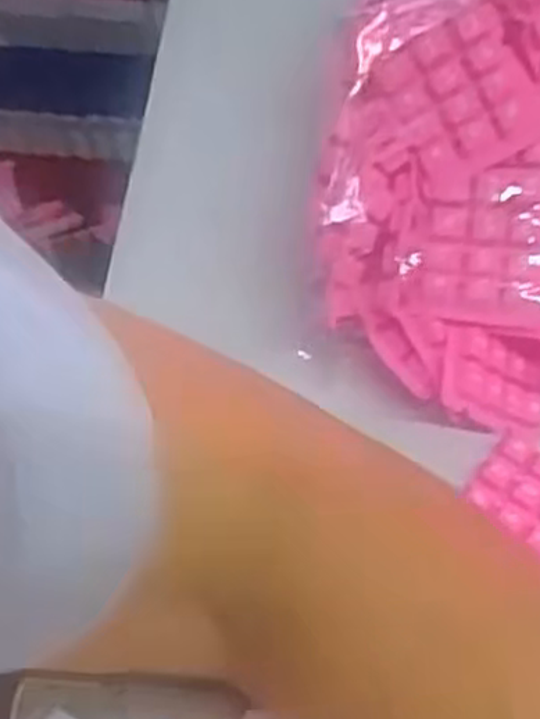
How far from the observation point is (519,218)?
33.7 centimetres

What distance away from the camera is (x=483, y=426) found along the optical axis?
1.189 feet

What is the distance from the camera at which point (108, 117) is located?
1192mm

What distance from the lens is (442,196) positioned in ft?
1.135

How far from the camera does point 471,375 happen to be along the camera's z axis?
334mm

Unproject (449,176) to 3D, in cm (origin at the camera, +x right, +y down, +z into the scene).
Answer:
(6.7, -6.5, 34.6)

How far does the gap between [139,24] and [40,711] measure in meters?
0.872

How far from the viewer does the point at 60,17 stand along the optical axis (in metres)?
1.088

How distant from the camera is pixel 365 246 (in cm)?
35.6

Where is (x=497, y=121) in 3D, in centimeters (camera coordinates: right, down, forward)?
(8.2, -8.3, 33.9)

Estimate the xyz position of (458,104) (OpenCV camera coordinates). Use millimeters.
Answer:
(70, -89, 347)

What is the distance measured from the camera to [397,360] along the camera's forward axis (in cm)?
35.7

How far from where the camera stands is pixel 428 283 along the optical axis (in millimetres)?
340
